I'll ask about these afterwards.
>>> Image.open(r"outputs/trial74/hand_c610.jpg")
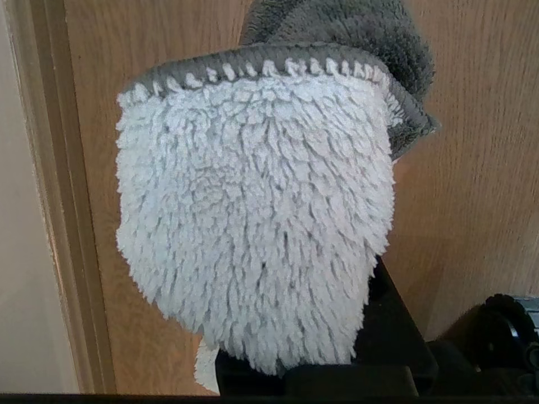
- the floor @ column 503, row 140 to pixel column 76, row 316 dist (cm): 60
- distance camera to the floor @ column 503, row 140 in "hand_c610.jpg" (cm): 45
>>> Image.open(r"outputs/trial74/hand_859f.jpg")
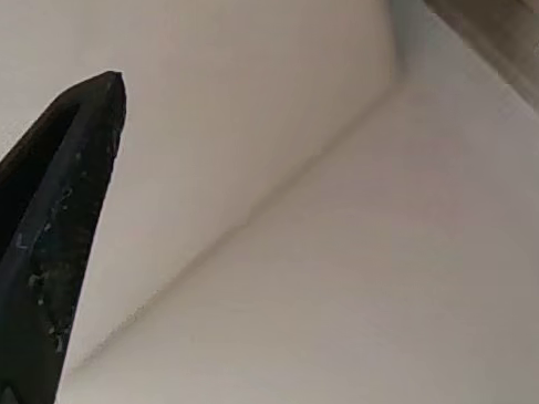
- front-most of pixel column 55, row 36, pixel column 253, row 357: pixel column 55, row 36
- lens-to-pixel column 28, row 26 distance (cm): 35
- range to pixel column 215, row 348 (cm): 77
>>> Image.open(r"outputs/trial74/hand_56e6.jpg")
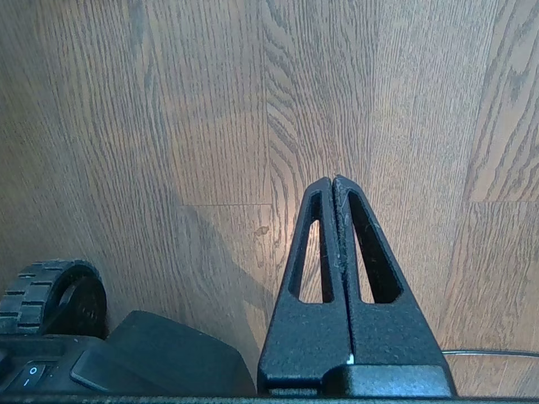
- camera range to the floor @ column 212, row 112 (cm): 44
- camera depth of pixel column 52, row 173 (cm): 49
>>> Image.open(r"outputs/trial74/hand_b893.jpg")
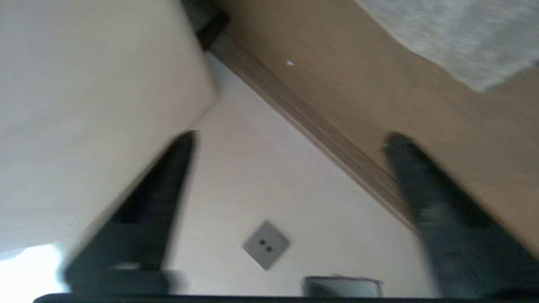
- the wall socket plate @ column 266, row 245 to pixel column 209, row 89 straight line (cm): 41
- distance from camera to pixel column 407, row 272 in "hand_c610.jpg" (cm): 53
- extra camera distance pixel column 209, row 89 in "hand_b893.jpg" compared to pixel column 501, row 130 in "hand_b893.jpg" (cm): 31
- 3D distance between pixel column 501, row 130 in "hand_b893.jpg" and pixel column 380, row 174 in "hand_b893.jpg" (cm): 36
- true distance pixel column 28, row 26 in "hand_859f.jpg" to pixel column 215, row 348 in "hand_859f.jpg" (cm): 48
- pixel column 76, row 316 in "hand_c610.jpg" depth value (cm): 50
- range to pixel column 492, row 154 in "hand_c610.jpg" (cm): 46
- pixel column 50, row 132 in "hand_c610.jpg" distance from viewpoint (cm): 40
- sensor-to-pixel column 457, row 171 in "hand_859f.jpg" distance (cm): 73
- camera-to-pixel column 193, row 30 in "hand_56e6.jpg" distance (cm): 40
